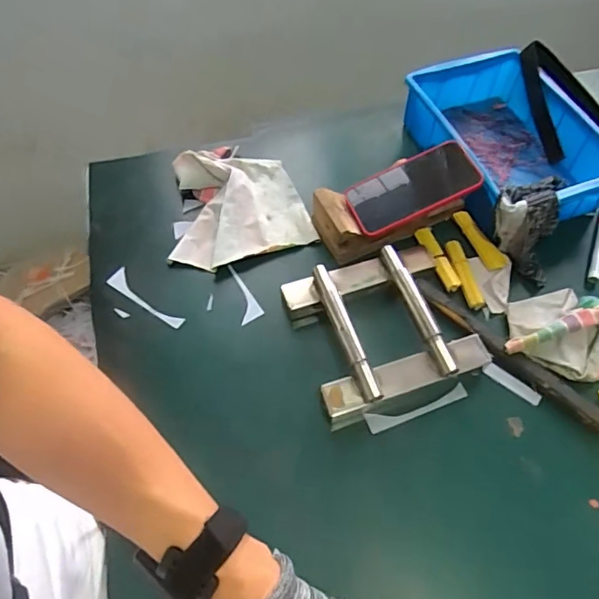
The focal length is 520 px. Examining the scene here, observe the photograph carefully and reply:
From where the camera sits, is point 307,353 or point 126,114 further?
point 126,114

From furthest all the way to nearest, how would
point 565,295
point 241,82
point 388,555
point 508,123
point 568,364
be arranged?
point 241,82 > point 508,123 > point 565,295 > point 568,364 > point 388,555

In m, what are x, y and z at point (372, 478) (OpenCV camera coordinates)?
(0.077, 0.188, 0.548)

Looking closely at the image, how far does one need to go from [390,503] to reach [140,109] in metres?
1.271

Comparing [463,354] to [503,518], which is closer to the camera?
[503,518]

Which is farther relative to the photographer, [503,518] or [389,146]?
[389,146]

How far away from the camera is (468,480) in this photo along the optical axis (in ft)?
1.772

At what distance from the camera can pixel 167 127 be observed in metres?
1.481

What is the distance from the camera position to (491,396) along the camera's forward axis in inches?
22.99

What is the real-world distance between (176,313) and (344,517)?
0.997 ft

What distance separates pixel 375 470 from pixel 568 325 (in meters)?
0.280

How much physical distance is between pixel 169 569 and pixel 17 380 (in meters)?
0.139

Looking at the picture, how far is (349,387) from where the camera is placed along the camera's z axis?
56.5 cm

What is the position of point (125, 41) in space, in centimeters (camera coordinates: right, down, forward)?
(-42.9, -63.7, 127.7)

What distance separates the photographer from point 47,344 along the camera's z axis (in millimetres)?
299

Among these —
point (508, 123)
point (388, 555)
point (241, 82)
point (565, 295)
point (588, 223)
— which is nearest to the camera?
point (388, 555)

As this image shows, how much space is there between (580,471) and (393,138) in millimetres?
534

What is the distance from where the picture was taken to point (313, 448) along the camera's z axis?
1.858ft

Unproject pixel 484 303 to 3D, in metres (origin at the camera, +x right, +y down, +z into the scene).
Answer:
(0.232, 0.005, 0.641)

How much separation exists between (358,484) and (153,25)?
118.8cm

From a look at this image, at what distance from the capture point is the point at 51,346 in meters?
0.300

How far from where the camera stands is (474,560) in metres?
0.507

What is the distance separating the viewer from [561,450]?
0.552 metres
